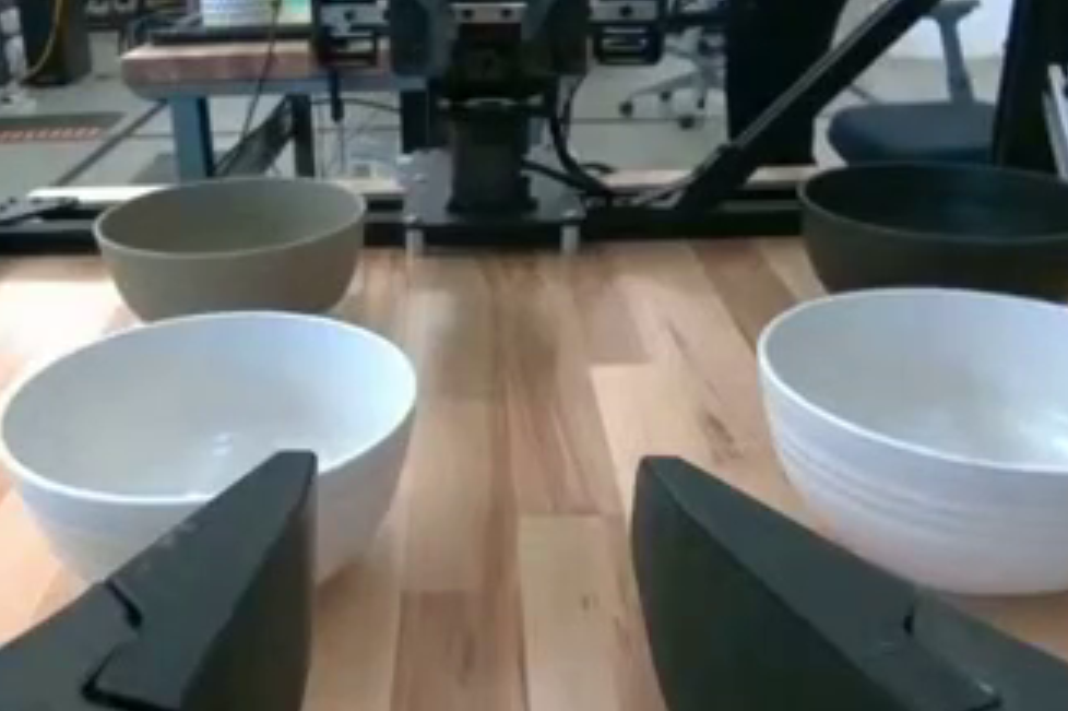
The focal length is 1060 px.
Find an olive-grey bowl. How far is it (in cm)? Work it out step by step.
Position in the image: (240, 263)
Edges: (103, 253), (362, 242)
Size in pixels = sqrt((362 - 103)^2 + (253 - 242)^2) = 259 px
Real size ≈ 13.7 cm
Depth = focal length * real size / size in pixels = 1060 * 13.7 / 259 = 56.1 cm
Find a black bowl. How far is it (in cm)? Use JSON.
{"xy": [938, 201], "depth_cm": 62.4}
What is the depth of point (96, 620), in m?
0.070
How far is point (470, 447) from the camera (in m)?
0.493
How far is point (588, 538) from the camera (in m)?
0.422
